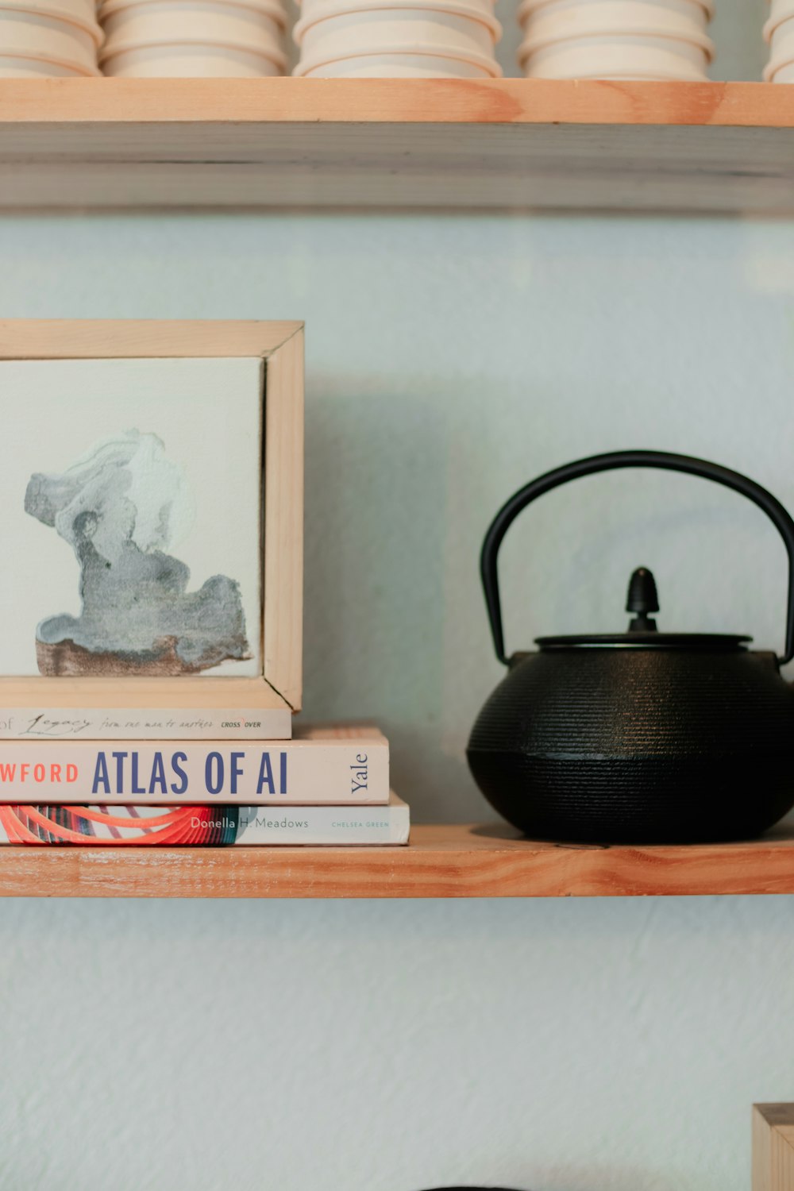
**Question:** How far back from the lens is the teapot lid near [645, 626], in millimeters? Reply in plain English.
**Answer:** The range from the camera to the teapot lid near [645, 626] is 758 millimetres.

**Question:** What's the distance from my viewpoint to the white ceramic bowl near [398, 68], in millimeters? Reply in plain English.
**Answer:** From the viewpoint of this photo, the white ceramic bowl near [398, 68] is 743 millimetres away.

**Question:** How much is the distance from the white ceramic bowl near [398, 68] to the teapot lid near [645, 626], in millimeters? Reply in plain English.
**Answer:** Measured point to point, the white ceramic bowl near [398, 68] and the teapot lid near [645, 626] are 265 millimetres apart.

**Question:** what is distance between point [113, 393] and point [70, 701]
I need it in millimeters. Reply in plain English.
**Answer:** Going straight from point [113, 393] to point [70, 701] covers 135 millimetres.

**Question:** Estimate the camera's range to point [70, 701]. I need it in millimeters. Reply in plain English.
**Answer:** Along the camera's viewing axis, point [70, 701] is 735 millimetres out.

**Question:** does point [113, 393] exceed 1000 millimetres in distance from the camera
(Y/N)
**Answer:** N

